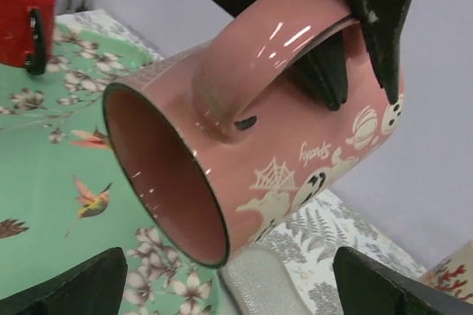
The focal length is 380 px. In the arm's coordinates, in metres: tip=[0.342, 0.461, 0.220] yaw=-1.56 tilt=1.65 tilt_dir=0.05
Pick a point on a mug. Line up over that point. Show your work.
Mug: at (231, 146)
Spot straight below the gripper: (228, 255)
Gap right in the picture ≈ -0.019 m
Gap up in the picture ≈ 0.007 m
Picture right, in the arm's axes = (cos(yaw), sin(yaw)) = (cos(-1.56), sin(-1.56)) = (0.011, -1.000)
Picture up, in the arm's axes = (-sin(yaw), cos(yaw)) = (1.000, 0.011)
Move = gap right · picture right + gap up · picture up = -0.019 · (0.011, -1.000) + 0.007 · (1.000, 0.011) = (0.007, 0.019) m
Goal = tip + move = (0.342, 0.461) + (0.007, 0.019) = (0.349, 0.480) m
Length of the move = √(0.007² + 0.019²) = 0.02025 m
Lined up before moving (within 0.02 m)? 0.02025 ≥ 0.02, so no
